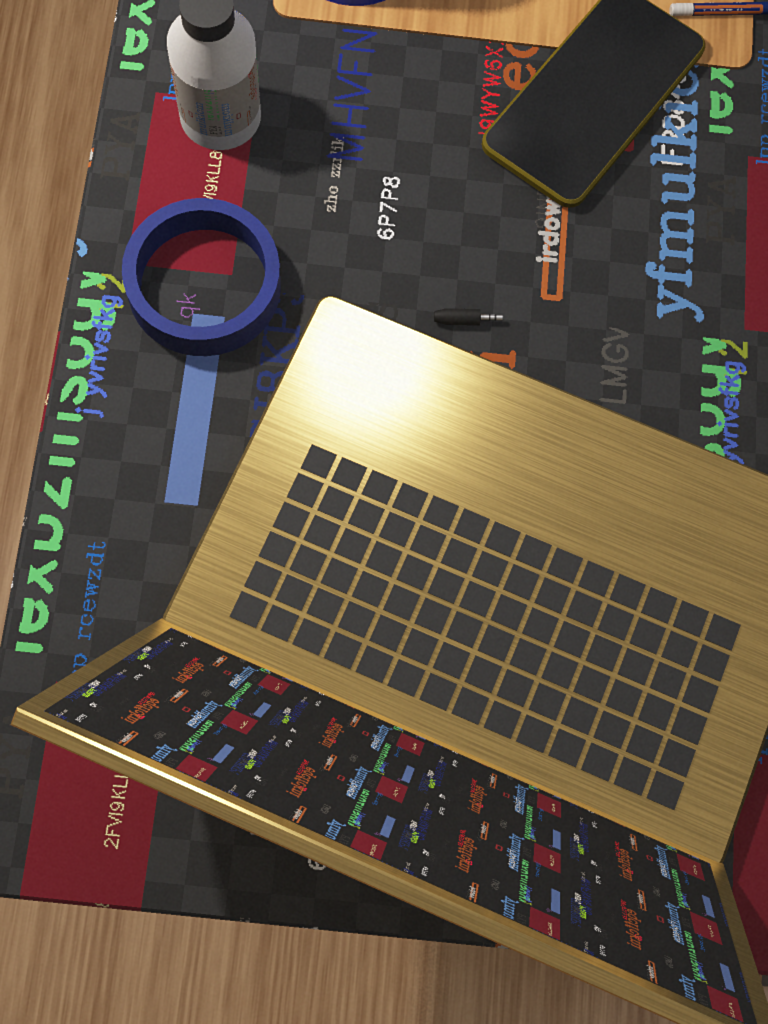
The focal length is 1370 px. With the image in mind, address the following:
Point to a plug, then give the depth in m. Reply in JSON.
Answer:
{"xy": [463, 316], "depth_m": 0.822}

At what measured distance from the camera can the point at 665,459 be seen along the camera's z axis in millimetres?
798

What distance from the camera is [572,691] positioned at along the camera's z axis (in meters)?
0.76

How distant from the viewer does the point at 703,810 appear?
29.10 inches

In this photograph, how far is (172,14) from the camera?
2.909ft

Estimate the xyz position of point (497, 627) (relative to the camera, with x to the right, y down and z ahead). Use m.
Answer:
(0.063, 0.064, 0.764)

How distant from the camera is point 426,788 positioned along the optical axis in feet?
2.16

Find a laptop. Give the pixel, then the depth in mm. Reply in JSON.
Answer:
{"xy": [468, 662], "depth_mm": 758}

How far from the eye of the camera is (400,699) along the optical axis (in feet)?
2.46

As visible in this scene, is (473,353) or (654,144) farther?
(654,144)

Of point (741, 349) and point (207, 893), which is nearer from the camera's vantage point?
point (207, 893)

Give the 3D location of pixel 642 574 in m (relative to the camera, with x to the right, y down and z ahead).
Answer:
(0.146, 0.035, 0.777)

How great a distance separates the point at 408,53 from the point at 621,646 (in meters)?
0.41

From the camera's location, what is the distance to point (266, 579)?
0.77 metres

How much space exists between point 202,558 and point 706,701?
29.0 centimetres

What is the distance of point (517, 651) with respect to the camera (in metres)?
0.76

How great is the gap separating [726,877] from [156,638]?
321mm

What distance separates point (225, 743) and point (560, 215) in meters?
0.42
